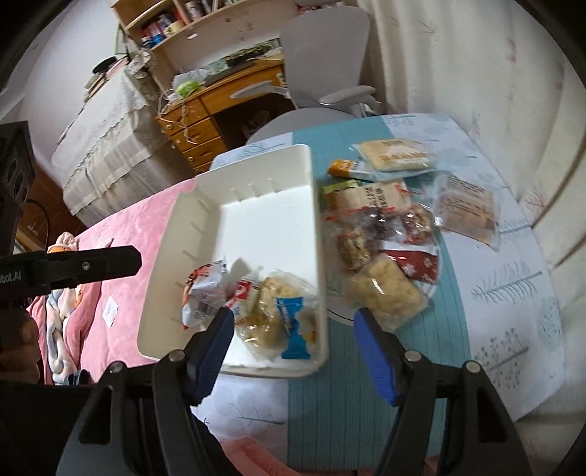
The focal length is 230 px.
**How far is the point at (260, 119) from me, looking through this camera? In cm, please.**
148.7 centimetres

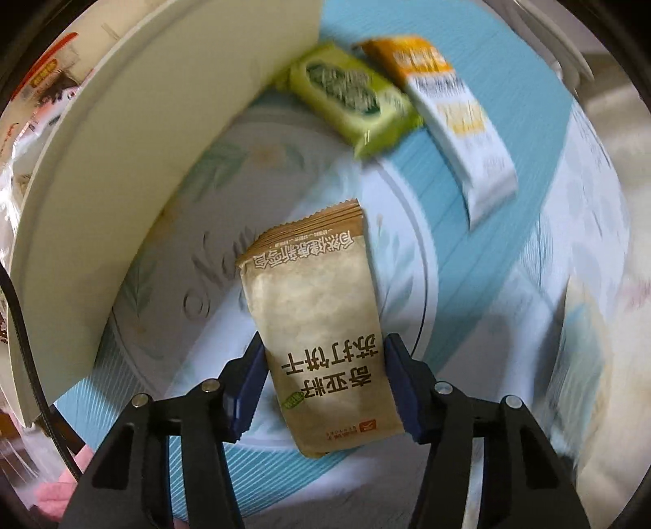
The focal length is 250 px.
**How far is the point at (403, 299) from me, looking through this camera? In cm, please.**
10.7 centimetres

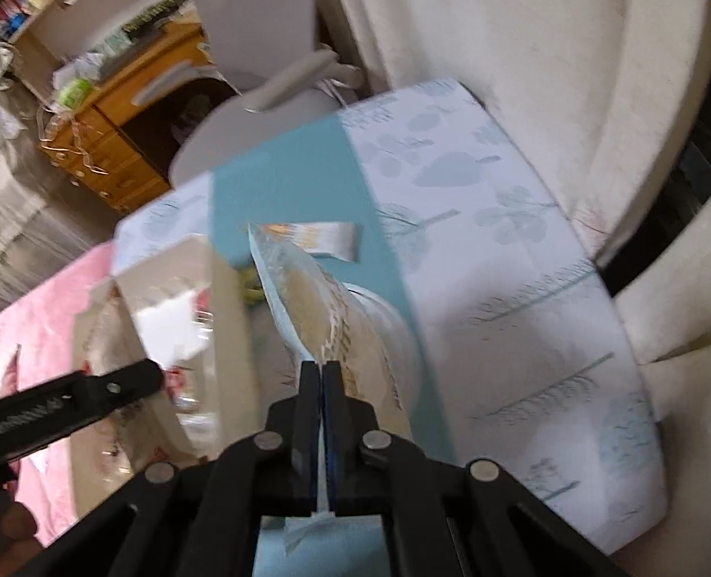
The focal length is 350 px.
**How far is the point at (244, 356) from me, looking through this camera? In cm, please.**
34.7 centimetres

